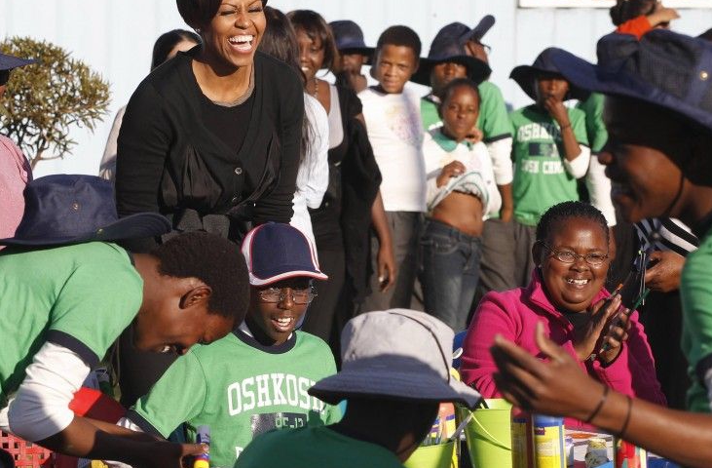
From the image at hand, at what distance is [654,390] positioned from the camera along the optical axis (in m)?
5.25

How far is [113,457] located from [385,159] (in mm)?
5213

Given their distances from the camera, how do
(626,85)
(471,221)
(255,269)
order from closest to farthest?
(626,85)
(255,269)
(471,221)

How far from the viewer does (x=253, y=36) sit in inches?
209

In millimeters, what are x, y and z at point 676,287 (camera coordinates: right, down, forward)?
(1218, 202, 5737)

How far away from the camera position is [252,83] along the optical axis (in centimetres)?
543

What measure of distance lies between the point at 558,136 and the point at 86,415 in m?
5.82

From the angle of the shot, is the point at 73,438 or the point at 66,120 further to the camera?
the point at 66,120

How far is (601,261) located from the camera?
18.1ft

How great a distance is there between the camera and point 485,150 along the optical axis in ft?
30.5

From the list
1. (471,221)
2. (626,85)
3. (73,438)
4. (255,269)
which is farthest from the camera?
(471,221)

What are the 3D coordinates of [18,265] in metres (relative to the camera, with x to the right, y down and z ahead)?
(-0.83, 0.08, 3.68)

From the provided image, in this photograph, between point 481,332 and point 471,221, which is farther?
point 471,221

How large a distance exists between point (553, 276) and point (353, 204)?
213cm

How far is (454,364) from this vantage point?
17.6 ft

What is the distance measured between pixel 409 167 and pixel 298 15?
1.55 m

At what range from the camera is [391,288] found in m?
8.41

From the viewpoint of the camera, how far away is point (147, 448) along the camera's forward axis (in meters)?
3.61

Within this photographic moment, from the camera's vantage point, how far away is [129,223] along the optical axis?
3757 mm

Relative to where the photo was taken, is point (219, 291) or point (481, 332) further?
point (481, 332)

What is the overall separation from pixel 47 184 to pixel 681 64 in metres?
1.83

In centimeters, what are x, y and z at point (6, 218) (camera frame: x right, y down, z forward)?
(-135, -6, 578)

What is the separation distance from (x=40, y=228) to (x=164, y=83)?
158cm
